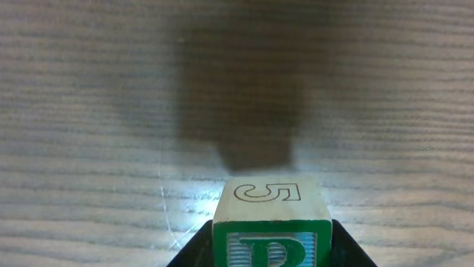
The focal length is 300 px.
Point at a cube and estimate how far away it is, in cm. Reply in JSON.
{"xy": [273, 220], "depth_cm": 7.4}
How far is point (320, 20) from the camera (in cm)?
12.0
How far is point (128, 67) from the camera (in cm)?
11.7
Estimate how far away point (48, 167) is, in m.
0.123
